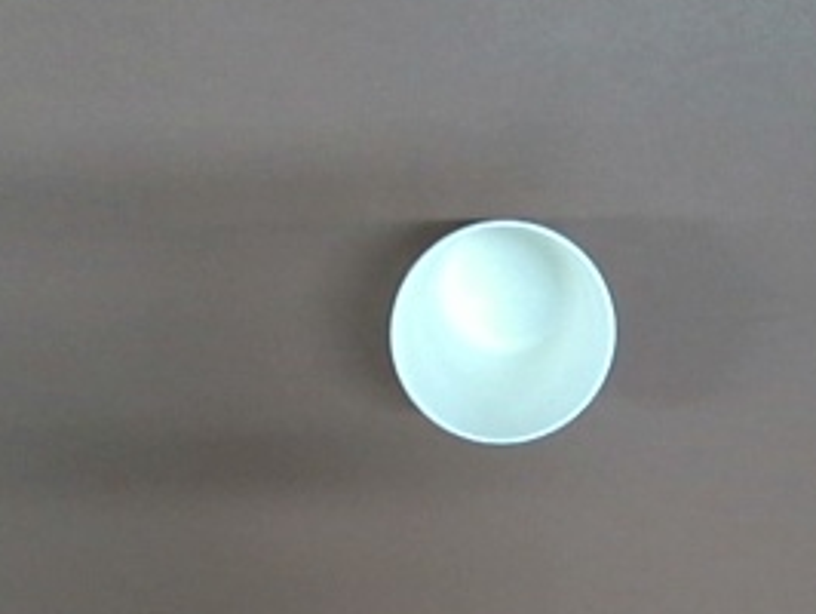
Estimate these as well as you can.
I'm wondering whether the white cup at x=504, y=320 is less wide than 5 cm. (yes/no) No.
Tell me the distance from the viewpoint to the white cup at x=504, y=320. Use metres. 0.472 m.
